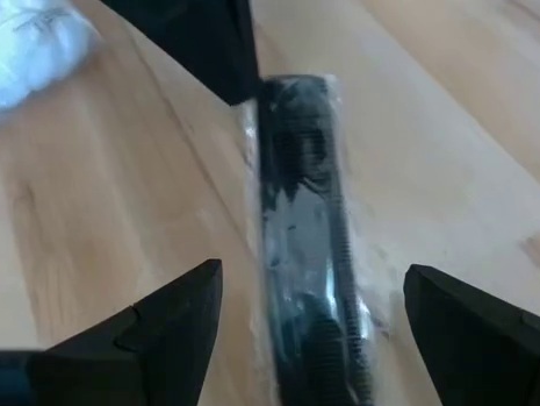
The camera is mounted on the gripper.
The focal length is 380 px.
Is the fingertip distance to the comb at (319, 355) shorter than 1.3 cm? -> no
